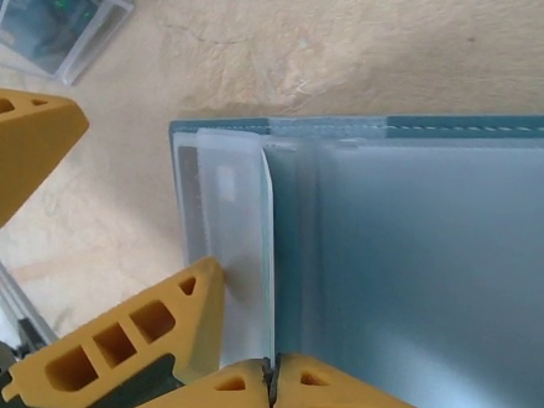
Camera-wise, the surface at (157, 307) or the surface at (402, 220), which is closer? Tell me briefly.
It's the surface at (402, 220).
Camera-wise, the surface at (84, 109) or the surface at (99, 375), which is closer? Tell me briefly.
It's the surface at (99, 375).
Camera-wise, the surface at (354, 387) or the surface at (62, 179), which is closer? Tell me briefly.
It's the surface at (354, 387).
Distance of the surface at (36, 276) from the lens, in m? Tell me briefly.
The surface at (36, 276) sits about 0.463 meters away.
